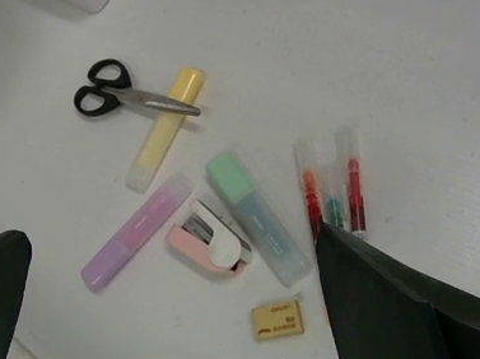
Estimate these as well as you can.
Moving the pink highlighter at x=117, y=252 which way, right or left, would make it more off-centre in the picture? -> left
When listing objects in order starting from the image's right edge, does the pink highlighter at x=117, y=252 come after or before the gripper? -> after
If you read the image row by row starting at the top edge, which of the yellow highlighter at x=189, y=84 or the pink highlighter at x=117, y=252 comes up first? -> the yellow highlighter
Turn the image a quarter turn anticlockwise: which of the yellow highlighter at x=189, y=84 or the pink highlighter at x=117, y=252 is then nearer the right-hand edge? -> the pink highlighter
